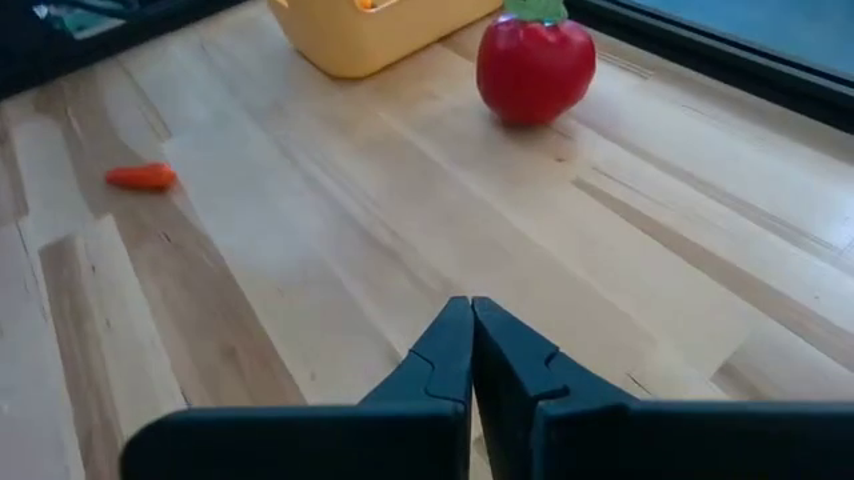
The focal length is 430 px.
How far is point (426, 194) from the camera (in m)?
0.254
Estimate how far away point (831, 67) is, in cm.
25.8
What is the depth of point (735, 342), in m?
0.183
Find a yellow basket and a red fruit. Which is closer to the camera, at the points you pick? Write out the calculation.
Yellow basket: pixel (362, 34), depth ≈ 29.8 cm
Red fruit: pixel (534, 64), depth ≈ 23.5 cm
Comparison: 23.5 < 29.8
Closer: red fruit
